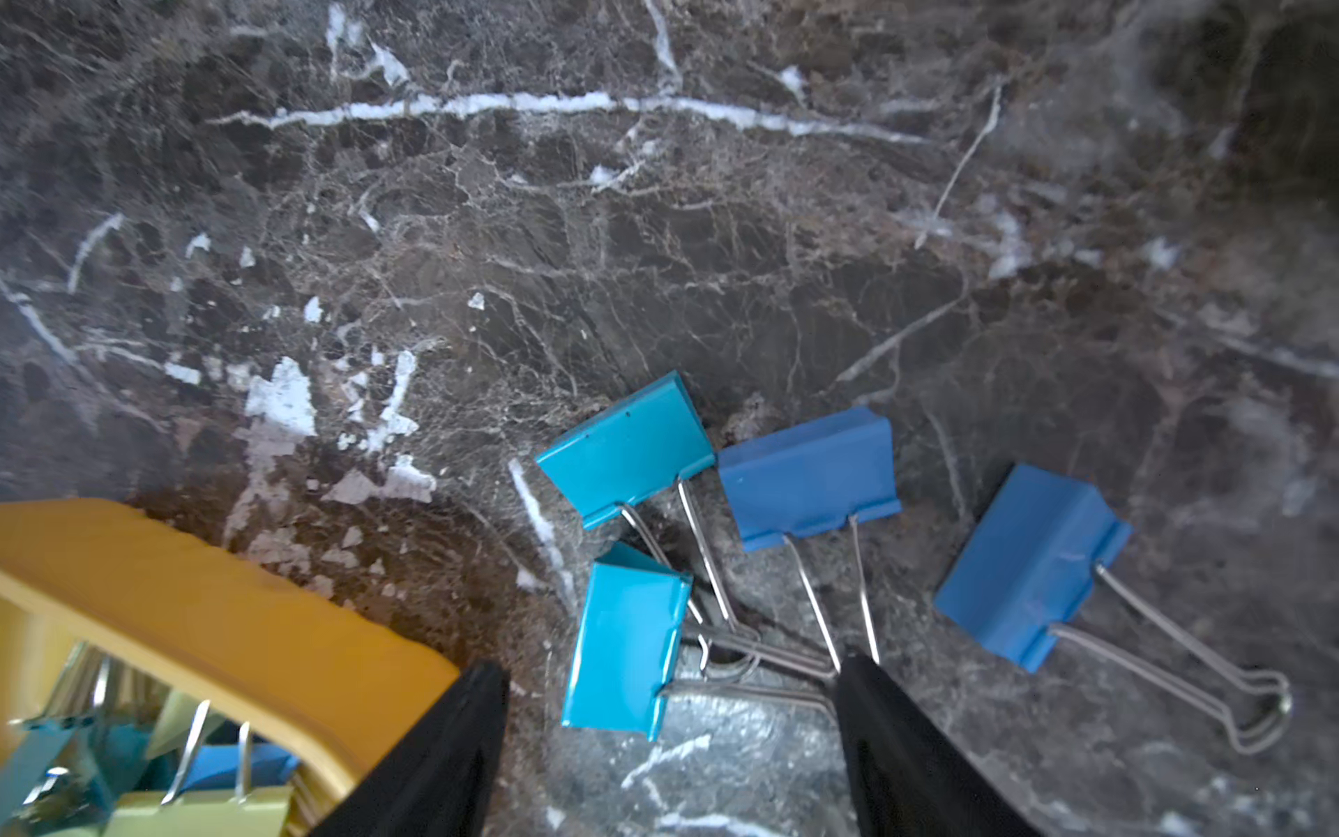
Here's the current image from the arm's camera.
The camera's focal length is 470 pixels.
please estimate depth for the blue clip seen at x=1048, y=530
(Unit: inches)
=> Roughly 5.1in.
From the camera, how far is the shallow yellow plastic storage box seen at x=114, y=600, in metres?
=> The camera is 0.135m from the shallow yellow plastic storage box seen at x=114, y=600.
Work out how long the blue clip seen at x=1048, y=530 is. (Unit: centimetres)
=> It measures roughly 5.0cm.
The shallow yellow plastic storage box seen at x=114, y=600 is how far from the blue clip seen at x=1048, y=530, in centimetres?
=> It's about 26.7cm.
